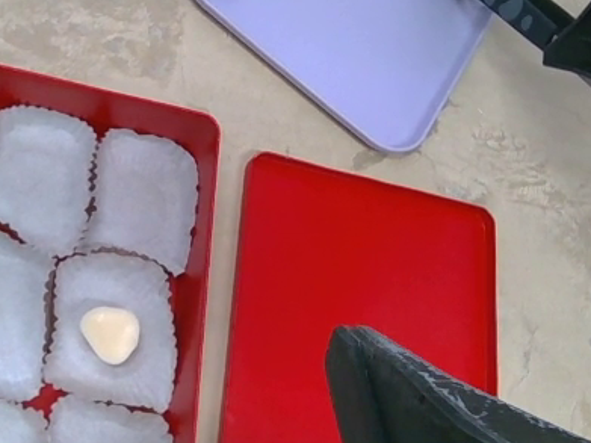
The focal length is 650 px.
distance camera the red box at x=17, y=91 Its depth is about 0.348 m.
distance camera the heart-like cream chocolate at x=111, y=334 Its depth is about 0.351 m.
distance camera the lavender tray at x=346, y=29 Its depth is about 0.515 m.
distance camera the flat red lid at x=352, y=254 Its depth is about 0.464 m.
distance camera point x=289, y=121 Its depth is about 0.472 m.
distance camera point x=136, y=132 Its depth is about 0.390 m.
